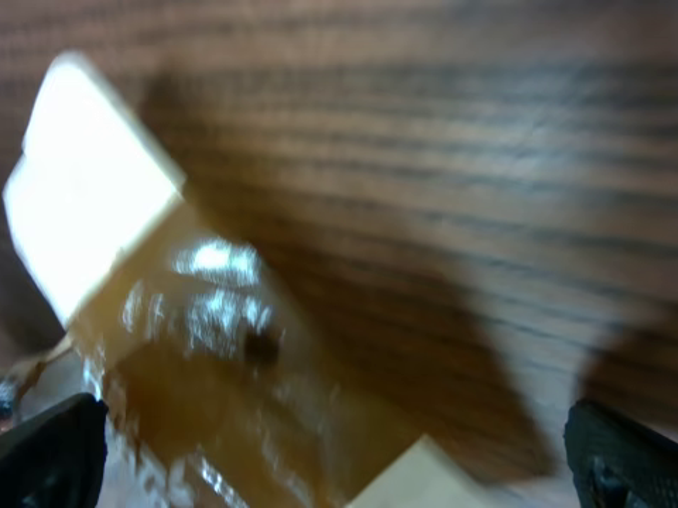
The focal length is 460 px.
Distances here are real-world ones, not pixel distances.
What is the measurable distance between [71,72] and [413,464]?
0.158 meters

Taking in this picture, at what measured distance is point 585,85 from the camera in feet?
0.264

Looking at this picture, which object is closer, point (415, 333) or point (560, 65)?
point (560, 65)

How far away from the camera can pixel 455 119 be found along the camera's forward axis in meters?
0.093

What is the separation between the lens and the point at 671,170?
0.078 meters

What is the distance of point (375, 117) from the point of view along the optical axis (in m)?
0.102

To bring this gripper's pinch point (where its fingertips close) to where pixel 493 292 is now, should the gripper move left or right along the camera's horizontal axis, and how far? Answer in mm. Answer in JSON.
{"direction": "right", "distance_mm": 33}

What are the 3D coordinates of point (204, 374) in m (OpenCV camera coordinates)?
(-0.039, 0.035, 0.133)

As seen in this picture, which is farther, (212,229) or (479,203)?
(212,229)

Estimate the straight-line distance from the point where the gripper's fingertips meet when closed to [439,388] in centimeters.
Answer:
3.2

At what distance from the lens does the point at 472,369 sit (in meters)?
0.109

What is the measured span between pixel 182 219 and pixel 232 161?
0.027m

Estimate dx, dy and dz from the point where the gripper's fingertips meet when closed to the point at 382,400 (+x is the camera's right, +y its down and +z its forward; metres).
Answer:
(0.010, 0.006, 0.031)

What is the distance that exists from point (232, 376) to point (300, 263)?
1.53 inches

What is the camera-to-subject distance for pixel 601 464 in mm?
83

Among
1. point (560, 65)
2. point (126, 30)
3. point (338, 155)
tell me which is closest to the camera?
point (560, 65)

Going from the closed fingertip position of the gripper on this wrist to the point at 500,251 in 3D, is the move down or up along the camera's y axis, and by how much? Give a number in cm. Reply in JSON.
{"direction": "up", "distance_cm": 3.5}

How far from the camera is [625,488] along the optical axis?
0.078 m

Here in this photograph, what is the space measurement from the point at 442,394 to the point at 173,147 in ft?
0.336

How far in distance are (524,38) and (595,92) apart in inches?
0.63

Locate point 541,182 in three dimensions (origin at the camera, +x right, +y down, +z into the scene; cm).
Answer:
(4.0, -1.4, 8.9)

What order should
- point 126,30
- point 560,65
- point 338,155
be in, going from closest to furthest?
point 560,65
point 338,155
point 126,30

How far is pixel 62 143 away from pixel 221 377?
0.323ft

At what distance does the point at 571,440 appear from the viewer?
94mm

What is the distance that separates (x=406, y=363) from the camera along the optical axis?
0.119 meters

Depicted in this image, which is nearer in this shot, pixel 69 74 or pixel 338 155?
pixel 338 155

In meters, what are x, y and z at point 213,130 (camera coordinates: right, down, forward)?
(-0.034, -0.034, 0.126)
